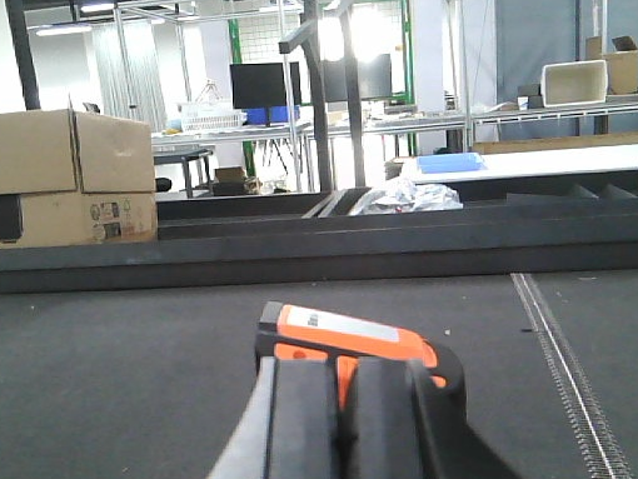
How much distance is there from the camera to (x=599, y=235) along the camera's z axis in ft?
2.809

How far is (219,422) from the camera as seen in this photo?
22.53 inches

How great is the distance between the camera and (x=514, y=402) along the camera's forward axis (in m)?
0.550

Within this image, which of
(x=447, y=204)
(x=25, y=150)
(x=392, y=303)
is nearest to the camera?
(x=392, y=303)

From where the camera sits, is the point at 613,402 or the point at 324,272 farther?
the point at 324,272

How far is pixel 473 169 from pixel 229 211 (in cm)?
89.4

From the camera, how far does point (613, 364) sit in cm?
59.8

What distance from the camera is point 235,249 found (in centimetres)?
96.1

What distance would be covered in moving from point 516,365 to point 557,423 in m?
0.106

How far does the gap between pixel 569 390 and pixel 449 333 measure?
170mm

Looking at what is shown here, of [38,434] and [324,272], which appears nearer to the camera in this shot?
[38,434]

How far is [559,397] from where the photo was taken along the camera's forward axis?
552 mm

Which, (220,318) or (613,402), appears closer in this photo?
(613,402)

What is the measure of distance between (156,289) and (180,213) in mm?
948

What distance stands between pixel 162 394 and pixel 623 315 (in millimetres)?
520

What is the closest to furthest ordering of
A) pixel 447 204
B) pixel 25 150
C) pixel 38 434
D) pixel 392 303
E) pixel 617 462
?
pixel 617 462
pixel 38 434
pixel 392 303
pixel 25 150
pixel 447 204

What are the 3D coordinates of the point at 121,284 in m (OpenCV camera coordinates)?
(-0.316, 0.073, 1.012)

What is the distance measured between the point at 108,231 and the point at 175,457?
2.150 feet

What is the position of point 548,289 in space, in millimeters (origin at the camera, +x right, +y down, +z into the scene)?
(305, 67, 811)

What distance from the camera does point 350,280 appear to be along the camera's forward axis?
3.073 feet

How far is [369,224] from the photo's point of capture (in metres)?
1.145

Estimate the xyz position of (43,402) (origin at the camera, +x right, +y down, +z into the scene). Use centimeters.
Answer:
(-28.4, 16.9, 65.6)

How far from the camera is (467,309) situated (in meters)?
0.772
